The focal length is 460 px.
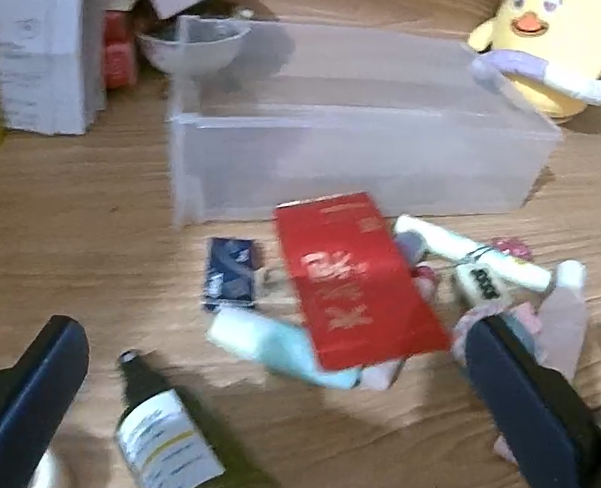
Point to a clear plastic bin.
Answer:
(353, 148)

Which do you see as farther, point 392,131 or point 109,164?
point 109,164

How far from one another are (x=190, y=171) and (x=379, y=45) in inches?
8.82

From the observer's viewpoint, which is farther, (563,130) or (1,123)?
(563,130)

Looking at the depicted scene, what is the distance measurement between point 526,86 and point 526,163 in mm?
176

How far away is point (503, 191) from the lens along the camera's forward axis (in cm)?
30.9

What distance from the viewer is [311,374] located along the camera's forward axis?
0.671ft

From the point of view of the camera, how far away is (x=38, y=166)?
0.956 feet

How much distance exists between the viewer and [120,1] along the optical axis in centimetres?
30.6

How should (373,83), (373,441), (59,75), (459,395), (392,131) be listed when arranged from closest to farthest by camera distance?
(373,441)
(459,395)
(392,131)
(59,75)
(373,83)

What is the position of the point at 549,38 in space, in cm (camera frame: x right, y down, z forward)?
(25.2, -19.5, 37.8)

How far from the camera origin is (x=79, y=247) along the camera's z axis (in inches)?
9.79

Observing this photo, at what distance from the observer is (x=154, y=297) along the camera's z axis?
234mm

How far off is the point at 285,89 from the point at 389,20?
189 millimetres

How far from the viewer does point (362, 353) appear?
0.17m

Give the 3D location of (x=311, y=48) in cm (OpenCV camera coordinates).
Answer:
(1.0, -16.2, 36.0)

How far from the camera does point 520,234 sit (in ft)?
1.03

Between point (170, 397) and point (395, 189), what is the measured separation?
19.1cm

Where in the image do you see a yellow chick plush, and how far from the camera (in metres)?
[553, 35], 0.376 metres
